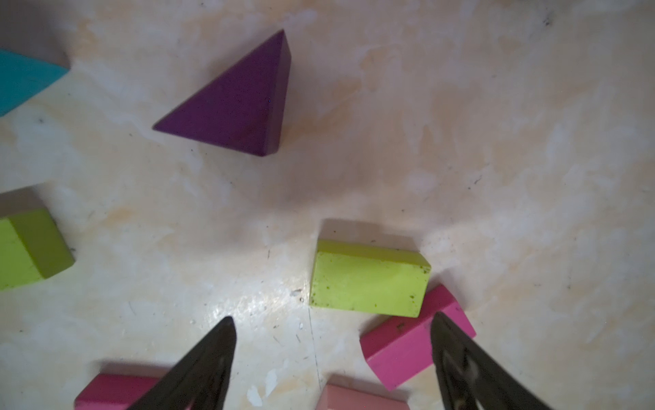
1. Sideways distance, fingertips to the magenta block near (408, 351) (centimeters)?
Right by 4.5 cm
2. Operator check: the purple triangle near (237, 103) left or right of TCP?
Left
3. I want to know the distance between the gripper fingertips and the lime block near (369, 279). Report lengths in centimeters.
3.5 cm
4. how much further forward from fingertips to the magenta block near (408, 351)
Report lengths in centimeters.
2.1 cm
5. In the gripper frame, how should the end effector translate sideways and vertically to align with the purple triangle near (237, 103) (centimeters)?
Left by 3.4 cm, up by 8.0 cm
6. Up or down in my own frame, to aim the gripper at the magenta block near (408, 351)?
Down
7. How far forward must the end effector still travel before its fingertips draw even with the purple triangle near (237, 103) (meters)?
0.028 m
